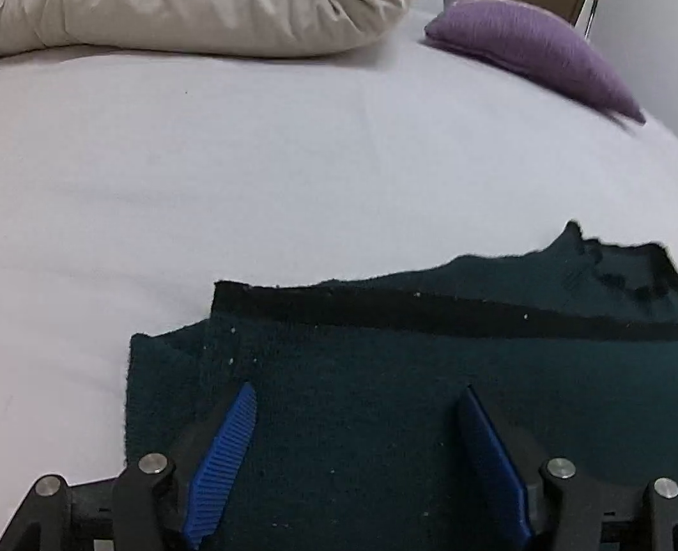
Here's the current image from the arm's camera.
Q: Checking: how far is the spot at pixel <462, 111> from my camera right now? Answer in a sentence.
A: The distance between the lens and the spot at pixel <462, 111> is 13.9 inches.
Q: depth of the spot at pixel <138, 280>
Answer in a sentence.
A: The spot at pixel <138, 280> lies at roughly 5.9 inches from the camera.
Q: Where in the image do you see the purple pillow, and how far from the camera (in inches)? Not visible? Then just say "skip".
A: <535, 42>, 20.1 inches
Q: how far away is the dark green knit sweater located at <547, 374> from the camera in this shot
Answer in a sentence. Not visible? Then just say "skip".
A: In this image, the depth of the dark green knit sweater located at <547, 374> is roughly 5.0 inches.
